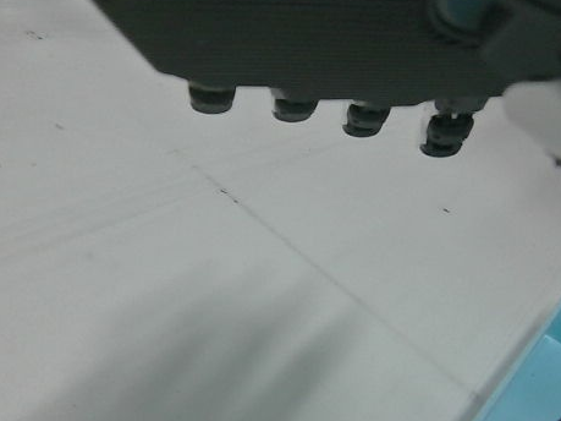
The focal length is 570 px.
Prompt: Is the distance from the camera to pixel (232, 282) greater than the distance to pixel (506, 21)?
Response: yep

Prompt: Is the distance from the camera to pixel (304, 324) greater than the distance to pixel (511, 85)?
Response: yep

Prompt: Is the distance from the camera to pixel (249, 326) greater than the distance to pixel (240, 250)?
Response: nope

